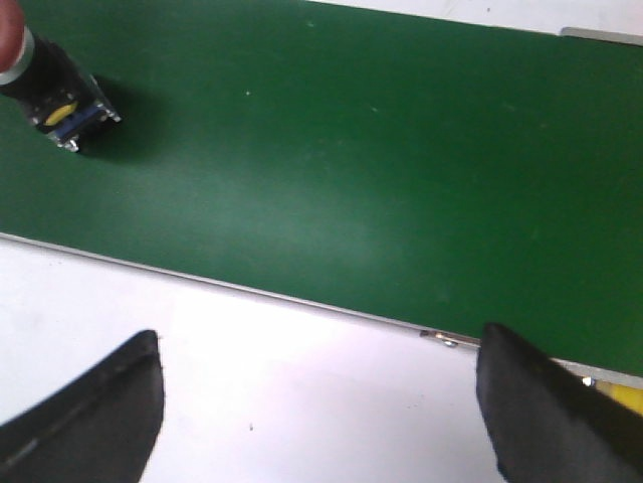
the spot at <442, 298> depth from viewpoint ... 22.0cm
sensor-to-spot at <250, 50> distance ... 25.3cm
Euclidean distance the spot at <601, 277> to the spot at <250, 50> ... 19.6cm
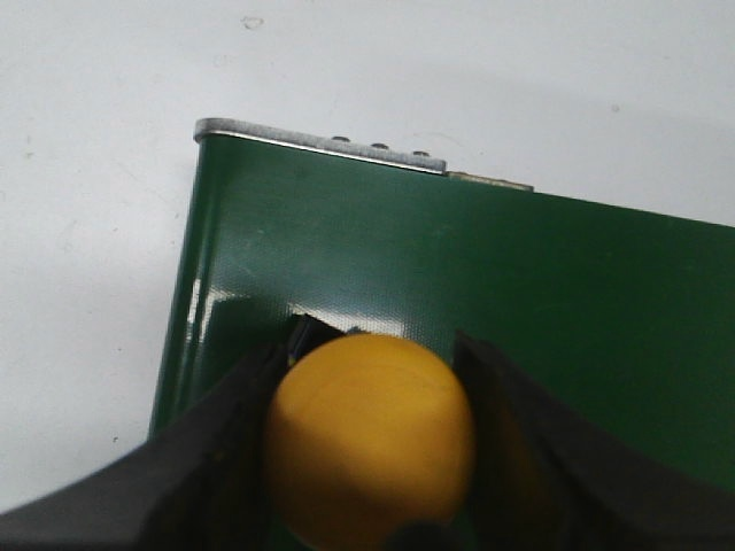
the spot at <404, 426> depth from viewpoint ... 9.9cm
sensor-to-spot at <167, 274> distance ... 23.4cm
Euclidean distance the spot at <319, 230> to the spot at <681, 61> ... 23.6cm
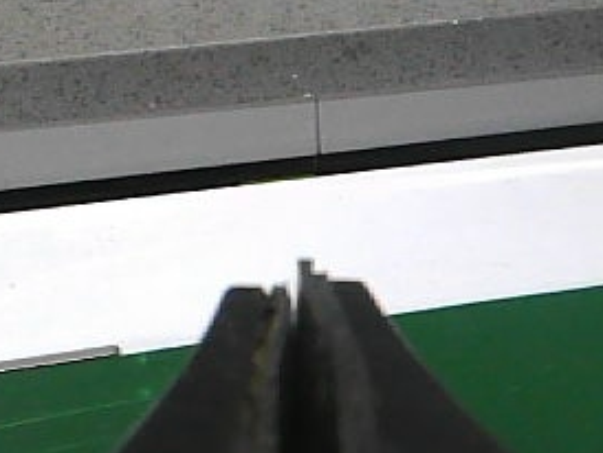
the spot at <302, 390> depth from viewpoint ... 11.9cm
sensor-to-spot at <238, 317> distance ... 11.4cm
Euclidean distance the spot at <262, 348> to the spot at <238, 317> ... 0.9cm
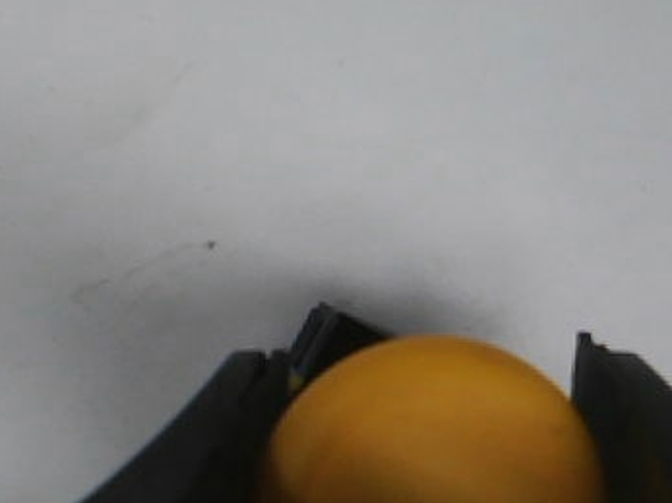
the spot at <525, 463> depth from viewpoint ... 10.1cm
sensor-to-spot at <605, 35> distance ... 18.2cm
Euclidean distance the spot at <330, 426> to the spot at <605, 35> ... 11.3cm
